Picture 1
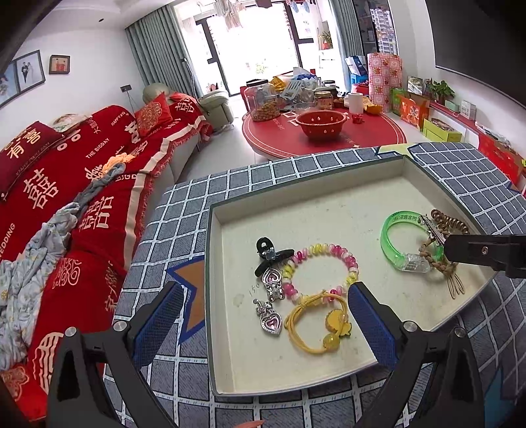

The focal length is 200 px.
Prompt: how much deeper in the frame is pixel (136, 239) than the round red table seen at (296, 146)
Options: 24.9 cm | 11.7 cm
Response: 11.7 cm

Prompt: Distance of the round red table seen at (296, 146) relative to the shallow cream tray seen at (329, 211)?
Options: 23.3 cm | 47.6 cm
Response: 47.6 cm

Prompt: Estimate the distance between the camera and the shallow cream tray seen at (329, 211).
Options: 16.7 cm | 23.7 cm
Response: 23.7 cm

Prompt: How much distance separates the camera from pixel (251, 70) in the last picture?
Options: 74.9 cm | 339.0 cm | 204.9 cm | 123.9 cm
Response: 339.0 cm

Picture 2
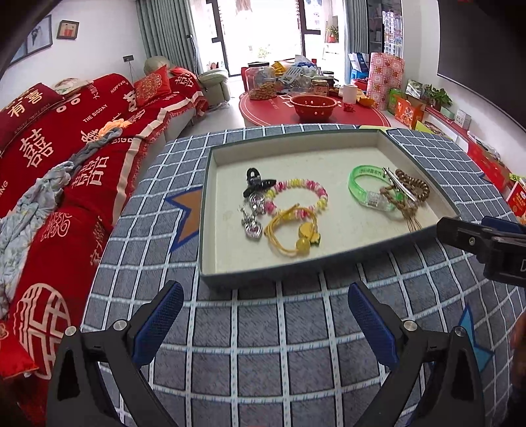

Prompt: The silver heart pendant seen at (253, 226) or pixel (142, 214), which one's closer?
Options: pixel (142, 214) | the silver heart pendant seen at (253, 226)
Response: the silver heart pendant seen at (253, 226)

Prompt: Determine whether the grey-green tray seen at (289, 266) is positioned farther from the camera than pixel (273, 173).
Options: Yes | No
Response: No

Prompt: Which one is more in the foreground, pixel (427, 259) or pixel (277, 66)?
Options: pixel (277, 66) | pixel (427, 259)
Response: pixel (427, 259)

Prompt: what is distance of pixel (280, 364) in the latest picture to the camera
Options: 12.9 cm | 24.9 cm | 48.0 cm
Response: 12.9 cm

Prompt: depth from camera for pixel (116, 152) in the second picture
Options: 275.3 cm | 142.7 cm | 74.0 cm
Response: 74.0 cm

